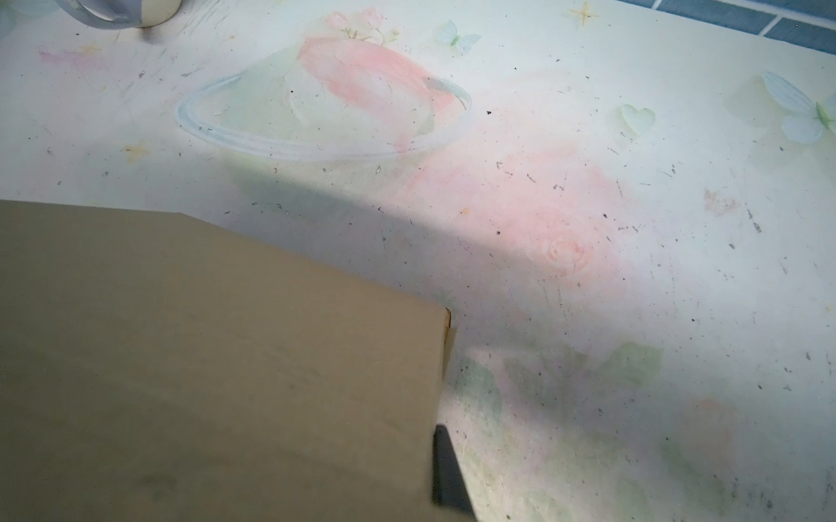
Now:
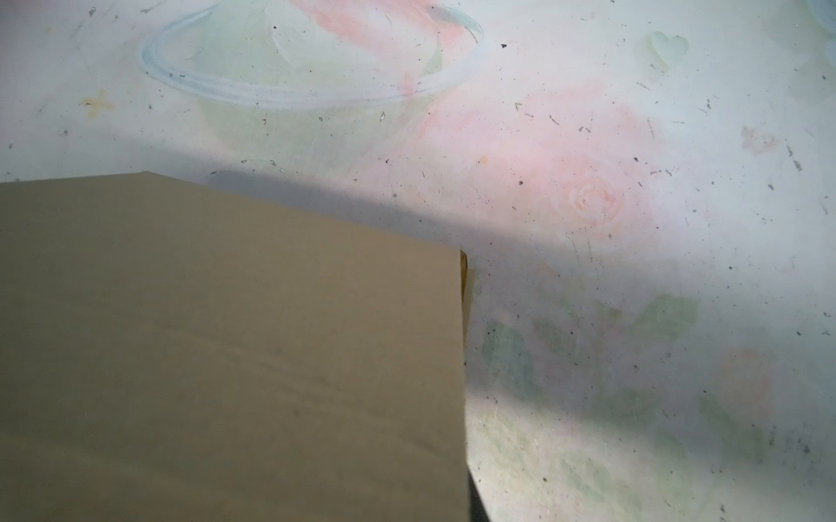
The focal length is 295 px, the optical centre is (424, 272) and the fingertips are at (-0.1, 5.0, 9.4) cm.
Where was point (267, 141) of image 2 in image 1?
[276, 187]
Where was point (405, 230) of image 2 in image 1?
[392, 272]
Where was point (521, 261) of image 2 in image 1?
[495, 304]
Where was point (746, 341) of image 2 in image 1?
[708, 391]
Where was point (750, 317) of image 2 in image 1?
[712, 368]
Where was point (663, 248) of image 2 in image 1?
[629, 298]
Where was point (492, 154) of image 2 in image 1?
[473, 206]
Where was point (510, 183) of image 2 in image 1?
[488, 232]
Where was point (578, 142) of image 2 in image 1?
[552, 198]
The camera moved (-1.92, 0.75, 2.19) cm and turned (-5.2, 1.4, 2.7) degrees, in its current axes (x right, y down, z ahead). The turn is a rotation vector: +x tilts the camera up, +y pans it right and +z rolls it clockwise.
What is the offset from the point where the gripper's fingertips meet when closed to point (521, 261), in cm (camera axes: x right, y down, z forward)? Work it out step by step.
Same point in image 1: (495, 304)
Lens distortion: small
Corrected for the turn = (495, 304) rotated by (5.2, -1.4, -2.7) degrees = (488, 274)
Shift in x = 488 - 521 = -33 px
Pixels from centre = 488 - 424 = 64 px
Depth = (focal length * move right - pixels from centre * move ahead) / shift = (295 * (-1.92) - 64 * 2.19) / (-33) = (-566.4 - 140.16) / (-33) = -706.56 / (-33) = 21.4 cm
Right of the camera = (x - centre x) * depth / focal length = (521 - 424) * 21.4 / 295 = 7.0 cm
Down from the camera = (y - centre y) * depth / focal length = (261 - 272) * 21.4 / 295 = -0.8 cm
From the fingertips = (right, down, depth) - fingertips = (7.0, -0.8, 21.4) - (-0.1, 5.0, 9.4) = (7.1, -5.8, 12.0) cm
Between the fingers? no
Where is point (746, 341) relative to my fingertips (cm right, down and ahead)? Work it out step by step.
Same point in image 1: (708, 391)
Lens distortion: small
Corrected for the turn = (708, 391) rotated by (5.2, -1.4, -2.7) degrees = (691, 346)
Shift in x = 691 - 746 = -55 px
Pixels from centre = 691 - 424 = 267 px
Depth = (focal length * move right - pixels from centre * move ahead) / shift = (295 * (-1.92) - 267 * 2.19) / (-55) = (-566.4 - 584.73) / (-55) = -1151.13 / (-55) = 20.9 cm
Right of the camera ≈ 22.9 cm
Down from the camera ≈ 4.5 cm
From the fingertips = (right, down, depth) - fingertips = (22.9, 4.5, 20.9) - (-0.1, 5.0, 9.4) = (23.0, -0.5, 11.5) cm
Between the fingers? no
